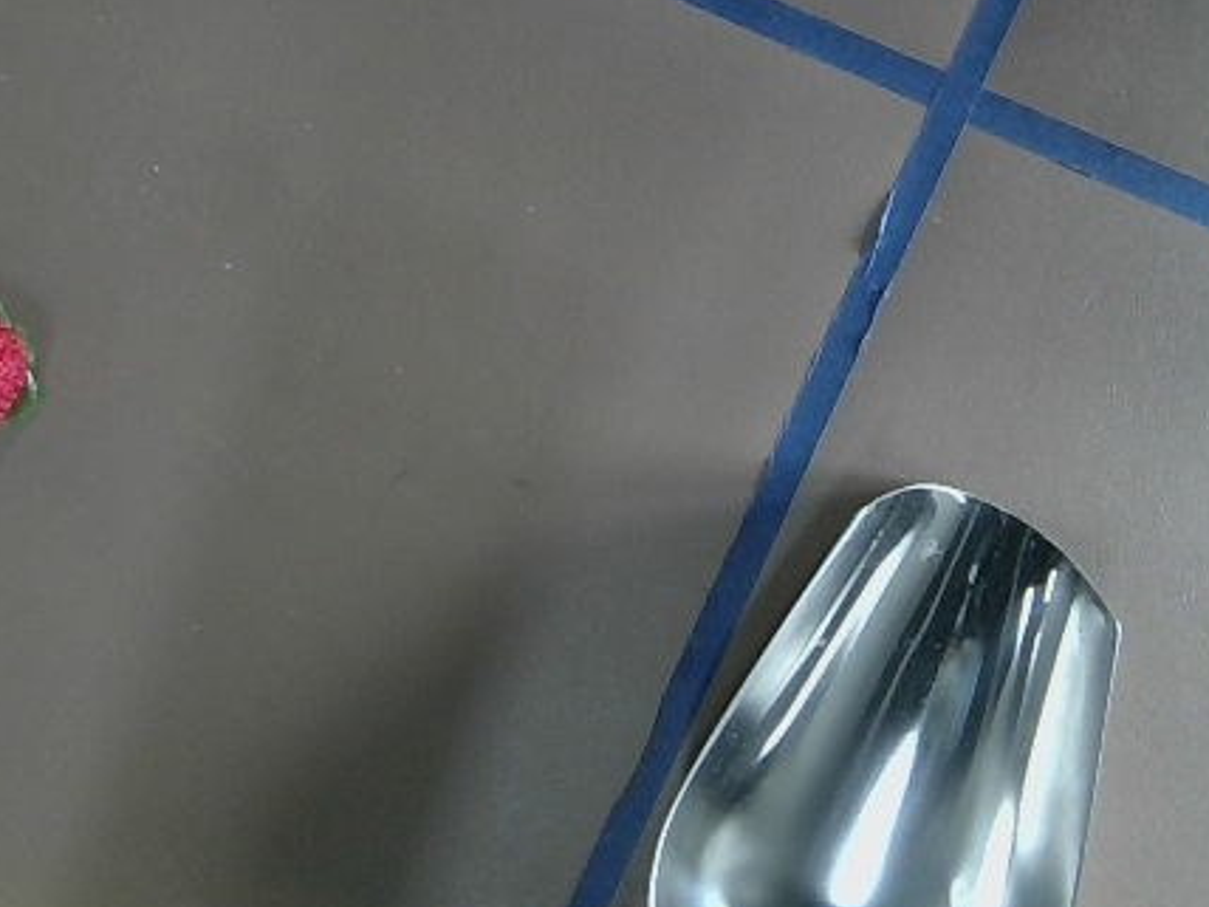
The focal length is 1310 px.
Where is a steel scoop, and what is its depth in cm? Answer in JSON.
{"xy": [877, 823], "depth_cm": 31.7}
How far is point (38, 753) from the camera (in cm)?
35.2
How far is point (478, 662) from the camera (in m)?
0.345
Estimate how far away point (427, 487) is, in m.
0.345
